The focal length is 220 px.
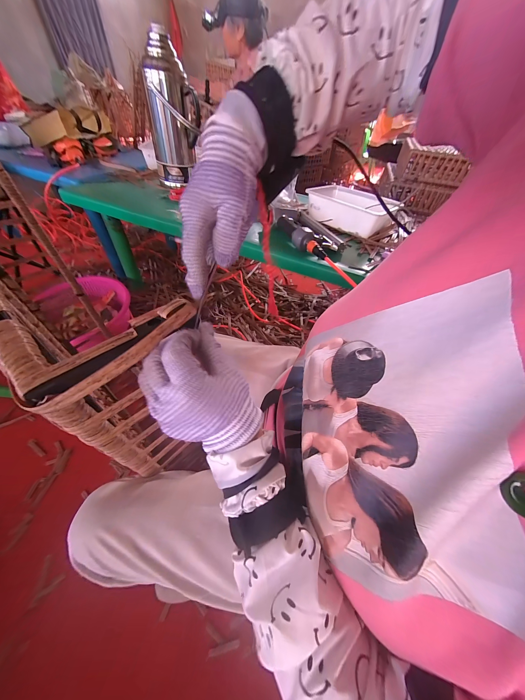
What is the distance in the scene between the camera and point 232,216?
0.634 ft

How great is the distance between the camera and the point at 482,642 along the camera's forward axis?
8.9 cm

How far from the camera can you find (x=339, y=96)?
0.194m

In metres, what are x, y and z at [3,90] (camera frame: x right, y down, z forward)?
(-1.337, -1.337, 1.147)

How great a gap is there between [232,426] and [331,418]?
77 millimetres

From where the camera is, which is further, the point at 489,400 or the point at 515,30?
the point at 515,30

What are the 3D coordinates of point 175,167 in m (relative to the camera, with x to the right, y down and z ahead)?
(-0.331, -0.694, 0.847)

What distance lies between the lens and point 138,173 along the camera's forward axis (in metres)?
0.963

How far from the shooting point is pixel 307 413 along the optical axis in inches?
7.61

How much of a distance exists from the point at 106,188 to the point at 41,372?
1019mm

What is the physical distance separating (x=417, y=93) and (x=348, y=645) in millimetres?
402

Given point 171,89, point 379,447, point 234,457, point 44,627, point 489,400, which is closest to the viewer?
point 489,400

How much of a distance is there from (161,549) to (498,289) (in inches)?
15.02

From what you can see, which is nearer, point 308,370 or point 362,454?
point 362,454

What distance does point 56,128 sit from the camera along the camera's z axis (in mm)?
1045

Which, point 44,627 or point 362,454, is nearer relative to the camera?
point 362,454

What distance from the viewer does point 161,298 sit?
114.1cm

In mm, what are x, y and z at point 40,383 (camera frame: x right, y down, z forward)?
(-145, 22, 145)

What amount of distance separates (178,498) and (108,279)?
41.42 inches

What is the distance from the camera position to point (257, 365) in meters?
0.424

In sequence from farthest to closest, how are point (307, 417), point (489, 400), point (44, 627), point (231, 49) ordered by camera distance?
point (231, 49), point (44, 627), point (307, 417), point (489, 400)

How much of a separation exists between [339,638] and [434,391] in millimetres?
155

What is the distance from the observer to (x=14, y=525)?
1.873 feet
